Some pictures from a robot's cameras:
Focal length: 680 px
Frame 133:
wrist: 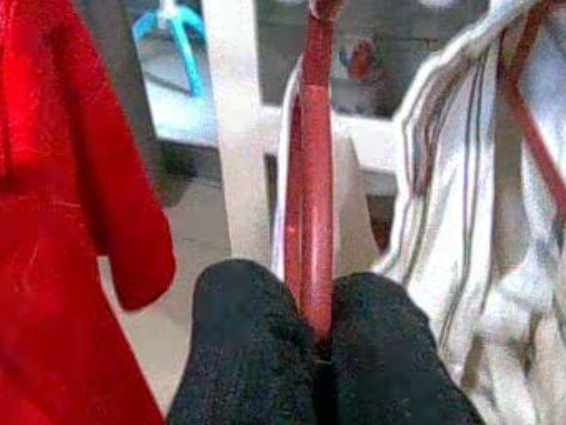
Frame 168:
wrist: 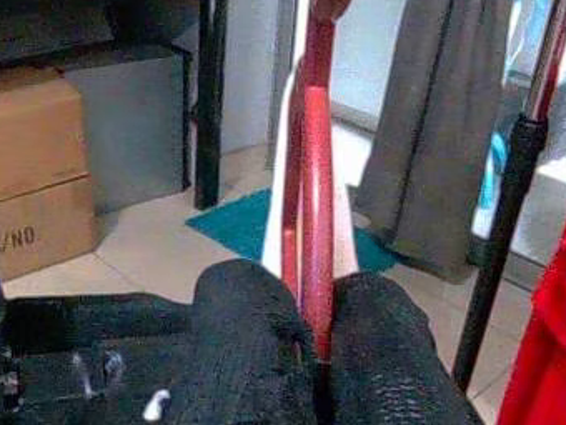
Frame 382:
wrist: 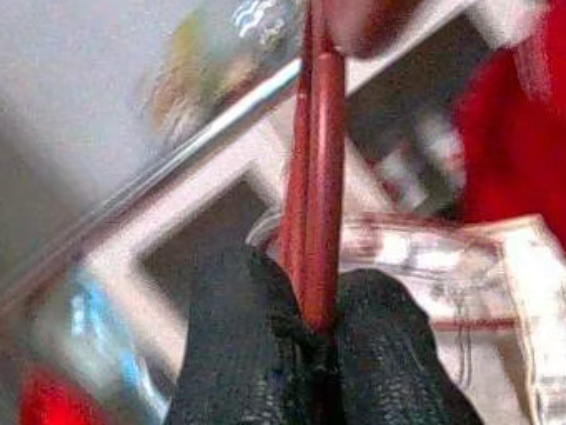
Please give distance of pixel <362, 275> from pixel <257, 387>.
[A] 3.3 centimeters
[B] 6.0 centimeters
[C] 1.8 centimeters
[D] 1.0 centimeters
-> A
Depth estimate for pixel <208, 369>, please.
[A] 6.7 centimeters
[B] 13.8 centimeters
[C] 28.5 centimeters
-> A
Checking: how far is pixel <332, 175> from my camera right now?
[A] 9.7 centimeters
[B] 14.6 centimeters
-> A
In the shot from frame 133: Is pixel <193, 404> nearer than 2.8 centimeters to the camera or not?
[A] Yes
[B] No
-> B
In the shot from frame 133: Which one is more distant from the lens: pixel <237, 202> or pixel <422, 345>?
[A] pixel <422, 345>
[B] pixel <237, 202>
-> B
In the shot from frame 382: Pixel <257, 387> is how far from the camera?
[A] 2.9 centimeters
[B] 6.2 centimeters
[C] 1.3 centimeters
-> B
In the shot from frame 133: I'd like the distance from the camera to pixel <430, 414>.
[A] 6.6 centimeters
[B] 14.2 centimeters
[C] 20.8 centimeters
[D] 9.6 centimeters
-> A
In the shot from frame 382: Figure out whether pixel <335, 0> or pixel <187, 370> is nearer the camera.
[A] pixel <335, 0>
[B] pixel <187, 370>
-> B
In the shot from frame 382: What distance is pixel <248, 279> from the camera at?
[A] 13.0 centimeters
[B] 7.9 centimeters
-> B
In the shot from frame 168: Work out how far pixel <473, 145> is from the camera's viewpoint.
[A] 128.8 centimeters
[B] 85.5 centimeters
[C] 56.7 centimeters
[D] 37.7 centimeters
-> A
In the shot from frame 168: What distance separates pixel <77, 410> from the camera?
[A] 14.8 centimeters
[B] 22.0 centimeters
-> A
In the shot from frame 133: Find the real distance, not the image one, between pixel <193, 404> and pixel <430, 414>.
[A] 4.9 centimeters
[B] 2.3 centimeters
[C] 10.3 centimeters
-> B
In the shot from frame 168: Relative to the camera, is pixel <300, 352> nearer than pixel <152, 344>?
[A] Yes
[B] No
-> A
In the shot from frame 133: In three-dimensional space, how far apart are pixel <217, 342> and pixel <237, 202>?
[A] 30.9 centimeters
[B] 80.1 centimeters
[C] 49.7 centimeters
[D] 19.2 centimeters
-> B
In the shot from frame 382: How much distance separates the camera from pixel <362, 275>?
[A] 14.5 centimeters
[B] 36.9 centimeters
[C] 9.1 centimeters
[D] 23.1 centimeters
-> C
